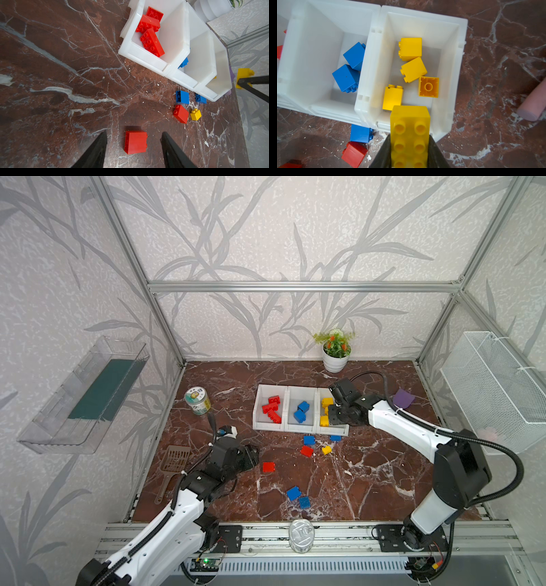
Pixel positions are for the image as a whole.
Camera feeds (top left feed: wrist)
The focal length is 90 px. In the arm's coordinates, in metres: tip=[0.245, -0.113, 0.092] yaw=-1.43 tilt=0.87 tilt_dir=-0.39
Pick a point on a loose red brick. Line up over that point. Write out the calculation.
Loose red brick: pixel (135, 142)
Going straight down, the gripper lands at: (107, 125)
Offset right in the picture ≈ 0.047 m
Offset up in the picture ≈ -0.028 m
Picture right, in the arm's axes = (cos(yaw), sin(yaw)) = (cos(-1.43), sin(-1.43)) = (0.140, -0.990)
Picture up, in the arm's axes = (-sin(yaw), cos(yaw)) = (0.990, 0.140)
Move = offset right · picture right + offset up · picture up = 0.047 · (0.140, -0.990) + (-0.028) · (0.990, 0.140) = (-0.021, -0.050) m
New position = tip + move = (0.245, -0.113) + (-0.021, -0.050) = (0.224, -0.163) m
Distance to move = √((-0.021)² + (-0.050)²) = 0.054 m
Lined up already (within 0.02 m)? 0.054 ≥ 0.02, so no
